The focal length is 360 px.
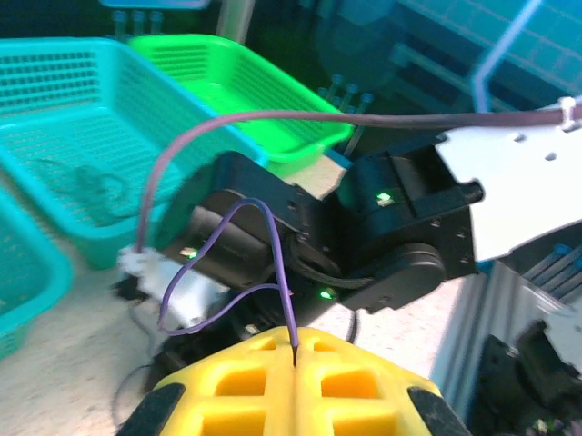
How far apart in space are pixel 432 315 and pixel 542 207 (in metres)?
0.385

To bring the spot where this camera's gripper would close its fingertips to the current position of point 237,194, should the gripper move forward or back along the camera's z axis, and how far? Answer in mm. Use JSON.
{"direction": "forward", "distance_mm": 73}

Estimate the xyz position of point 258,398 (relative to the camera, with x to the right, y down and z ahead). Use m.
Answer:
(-0.005, 0.031, 0.060)

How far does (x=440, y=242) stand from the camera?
0.175 m

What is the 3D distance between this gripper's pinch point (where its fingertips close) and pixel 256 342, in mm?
17

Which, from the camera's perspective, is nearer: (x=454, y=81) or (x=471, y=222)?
(x=471, y=222)

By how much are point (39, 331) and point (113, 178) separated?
227 millimetres

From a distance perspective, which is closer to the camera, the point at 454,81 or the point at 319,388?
the point at 319,388

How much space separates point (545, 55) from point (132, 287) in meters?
0.635

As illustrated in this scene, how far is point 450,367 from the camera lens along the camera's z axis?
46.4 centimetres

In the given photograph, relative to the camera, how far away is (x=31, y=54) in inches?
18.70

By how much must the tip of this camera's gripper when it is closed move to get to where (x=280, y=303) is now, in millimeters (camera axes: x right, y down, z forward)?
(-8, 18, 120)

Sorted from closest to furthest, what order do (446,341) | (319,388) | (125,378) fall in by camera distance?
(319,388)
(125,378)
(446,341)

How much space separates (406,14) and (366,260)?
0.581 m

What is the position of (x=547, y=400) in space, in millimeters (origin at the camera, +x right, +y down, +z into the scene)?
(260, 185, 354)

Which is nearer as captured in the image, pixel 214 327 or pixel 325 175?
pixel 214 327

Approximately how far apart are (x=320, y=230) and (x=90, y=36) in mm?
580

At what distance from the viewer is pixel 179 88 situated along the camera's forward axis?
1.703ft

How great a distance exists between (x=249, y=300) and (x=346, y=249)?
73mm

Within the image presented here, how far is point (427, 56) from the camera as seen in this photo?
609mm

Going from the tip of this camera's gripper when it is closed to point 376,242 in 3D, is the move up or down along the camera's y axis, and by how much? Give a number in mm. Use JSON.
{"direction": "up", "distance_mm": 22}

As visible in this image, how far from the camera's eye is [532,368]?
1.222 feet

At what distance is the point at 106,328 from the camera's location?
1.151 feet

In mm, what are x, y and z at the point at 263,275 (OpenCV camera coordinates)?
(-15, 32, 196)

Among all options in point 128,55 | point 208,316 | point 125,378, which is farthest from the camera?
point 128,55

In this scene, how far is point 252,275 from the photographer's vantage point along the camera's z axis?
0.640 ft

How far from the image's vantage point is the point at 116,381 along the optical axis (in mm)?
321
